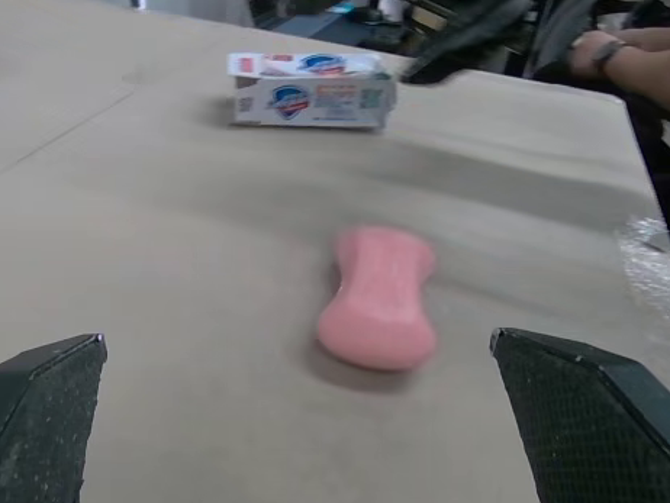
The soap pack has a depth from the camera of 42.3 centimeters.
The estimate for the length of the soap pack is 12.1 centimeters.
